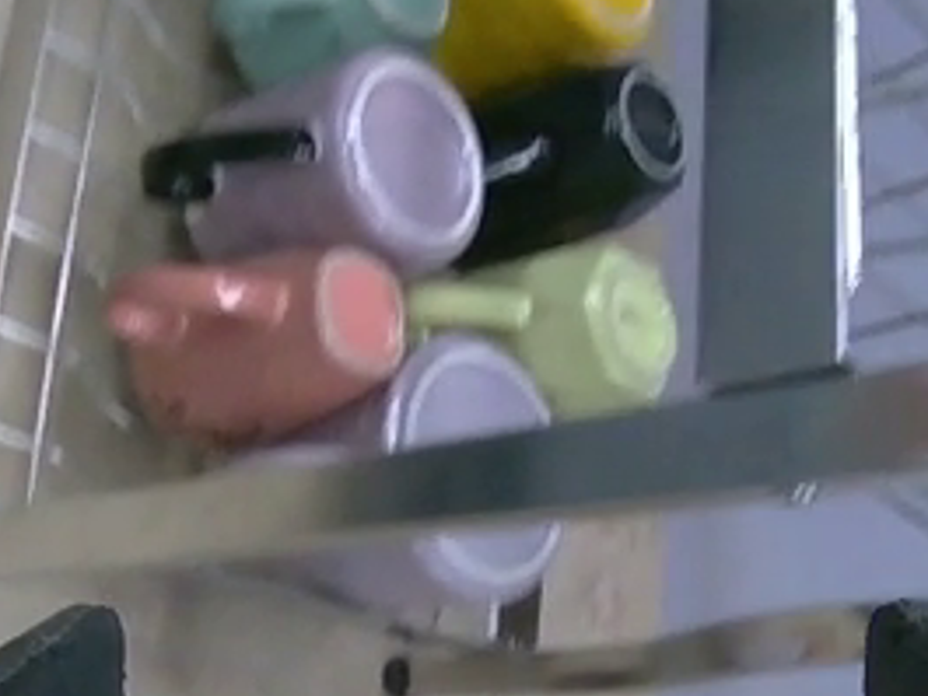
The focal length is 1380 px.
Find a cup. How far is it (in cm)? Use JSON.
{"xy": [351, 155], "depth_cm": 48.8}
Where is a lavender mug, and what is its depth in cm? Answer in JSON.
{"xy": [460, 389], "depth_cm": 51.6}
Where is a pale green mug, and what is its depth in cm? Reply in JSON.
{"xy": [586, 313], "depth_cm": 54.5}
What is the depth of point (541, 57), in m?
0.624
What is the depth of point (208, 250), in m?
0.535
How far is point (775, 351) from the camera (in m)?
0.244
